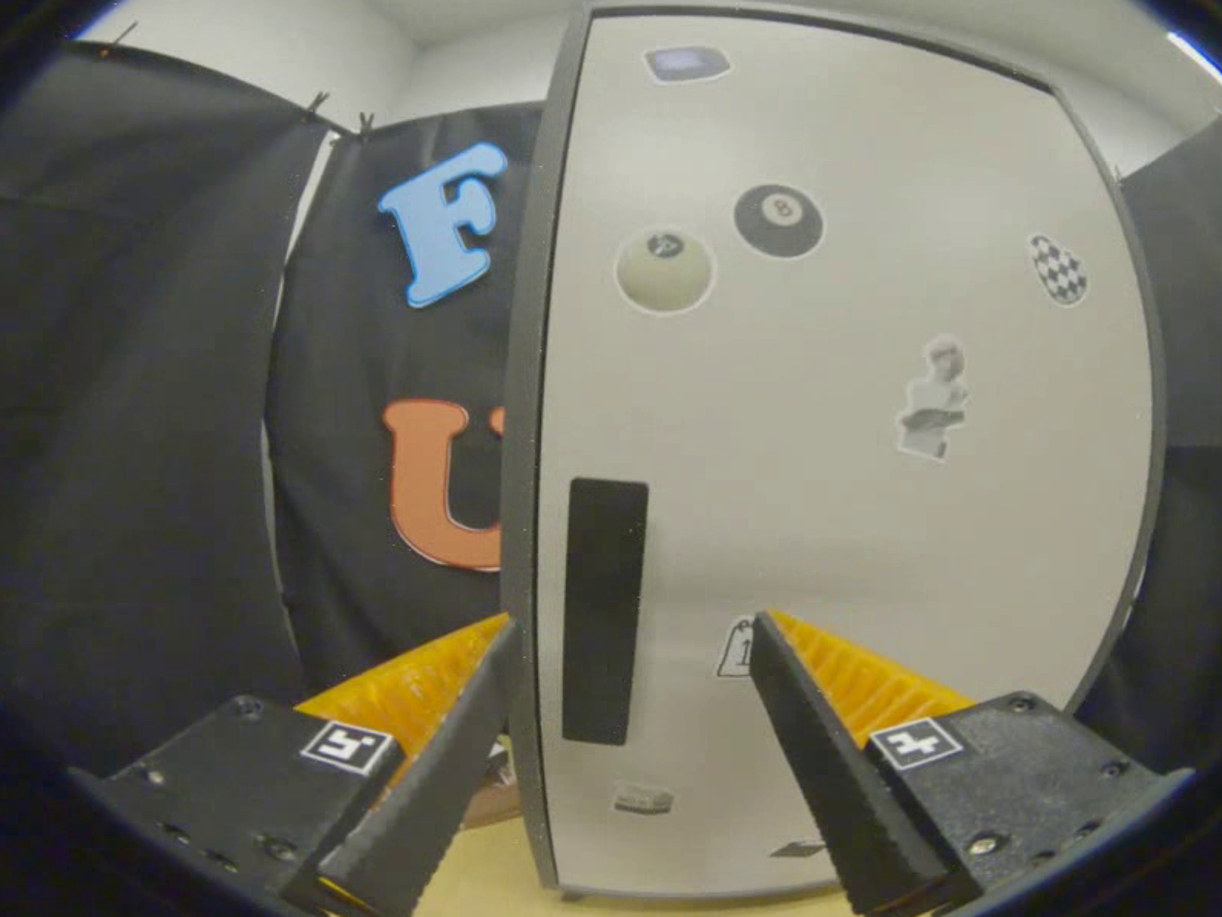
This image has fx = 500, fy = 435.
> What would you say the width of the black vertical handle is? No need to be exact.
36 mm.
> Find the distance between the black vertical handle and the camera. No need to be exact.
229 mm.
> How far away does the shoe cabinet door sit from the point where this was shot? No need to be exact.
212 mm.
